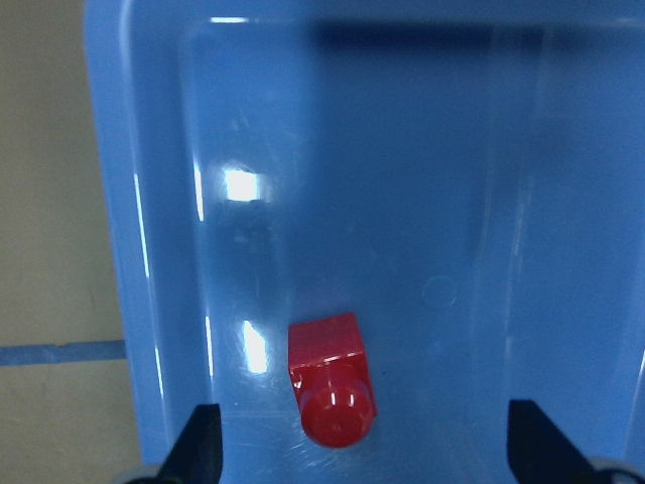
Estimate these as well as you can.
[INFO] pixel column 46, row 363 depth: 214 millimetres.
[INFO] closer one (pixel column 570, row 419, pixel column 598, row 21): Pixel column 598, row 21.
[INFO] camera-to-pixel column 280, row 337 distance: 217 millimetres.
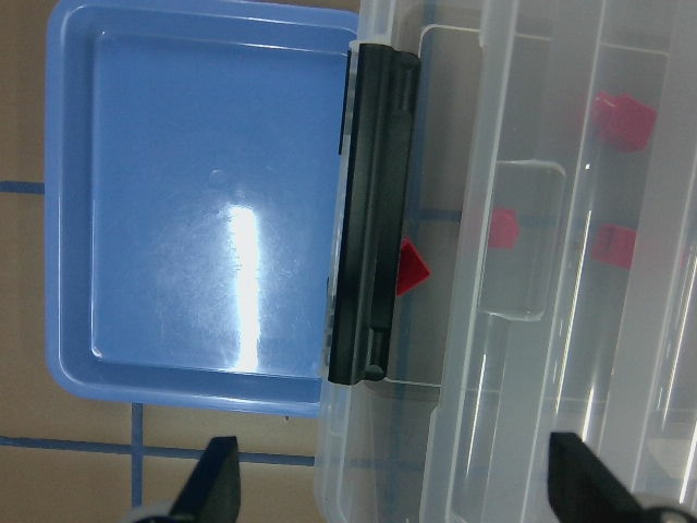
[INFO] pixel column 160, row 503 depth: 475 millimetres.
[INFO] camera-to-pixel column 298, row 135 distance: 427 millimetres.
